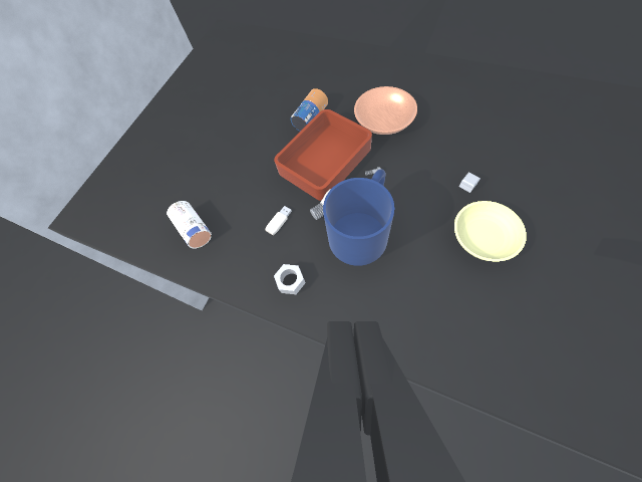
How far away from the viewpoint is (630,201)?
0.391m

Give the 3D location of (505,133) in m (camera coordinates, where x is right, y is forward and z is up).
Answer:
(0.268, 0.453, 0.157)

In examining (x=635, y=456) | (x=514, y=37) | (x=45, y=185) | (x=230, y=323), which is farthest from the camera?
(x=514, y=37)

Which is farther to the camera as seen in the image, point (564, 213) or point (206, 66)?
point (206, 66)

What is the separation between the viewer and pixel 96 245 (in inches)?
17.42

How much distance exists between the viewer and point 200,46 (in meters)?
0.610

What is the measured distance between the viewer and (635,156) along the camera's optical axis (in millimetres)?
416

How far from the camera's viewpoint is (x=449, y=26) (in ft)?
5.565

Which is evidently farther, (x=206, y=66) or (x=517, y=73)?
(x=206, y=66)

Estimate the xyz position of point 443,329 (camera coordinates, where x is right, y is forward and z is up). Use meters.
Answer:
(0.138, 0.350, -0.100)

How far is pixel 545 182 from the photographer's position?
413 millimetres

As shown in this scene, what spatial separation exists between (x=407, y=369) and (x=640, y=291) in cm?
27.4

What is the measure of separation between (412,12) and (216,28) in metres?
1.622

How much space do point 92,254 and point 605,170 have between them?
92.4 centimetres

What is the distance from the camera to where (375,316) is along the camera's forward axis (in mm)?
363

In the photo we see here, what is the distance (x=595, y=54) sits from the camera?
59.29 inches

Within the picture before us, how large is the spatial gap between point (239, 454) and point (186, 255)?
846 millimetres
